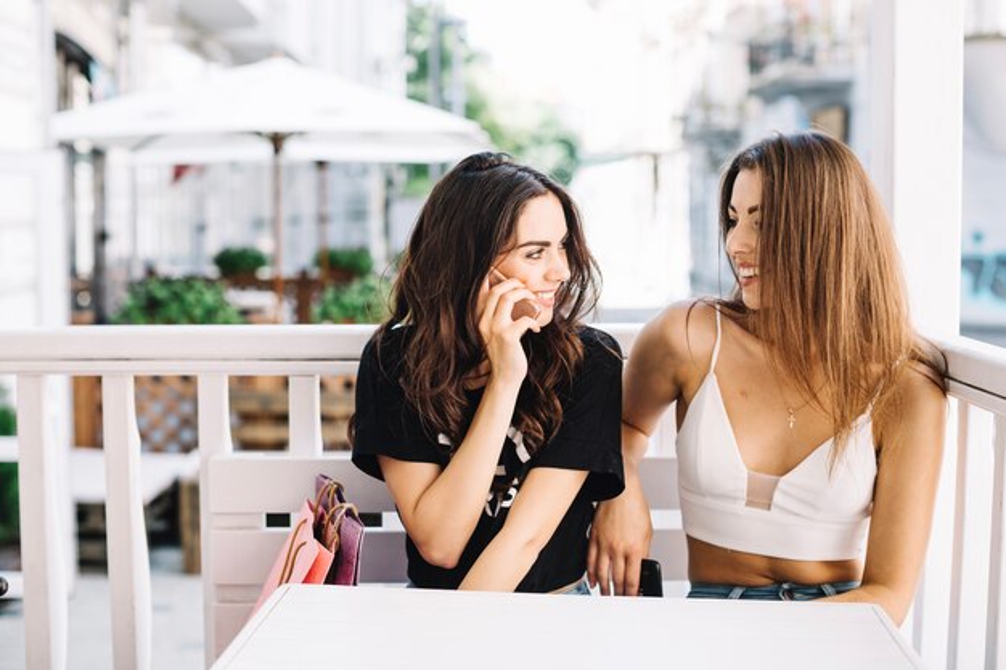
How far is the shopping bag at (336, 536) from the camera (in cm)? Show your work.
Edge pixels: (338, 482), (338, 585)
True size ≈ 14.7 cm
Size in the image = 585 − 482 = 103 px
Focal length ≈ 1200 px
Distance from the camera = focal length × true size ÷ size in the image = 1200 × 14.7 ÷ 103 = 171.3 cm
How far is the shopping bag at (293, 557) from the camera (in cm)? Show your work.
Edge pixels: (312, 501), (255, 612)
True size ≈ 17.9 cm
Size in the image = √((312 − 255)² + (612 − 501)²) = 125 px
Distance from the camera = focal length × true size ÷ size in the image = 1200 × 17.9 ÷ 125 = 171.8 cm
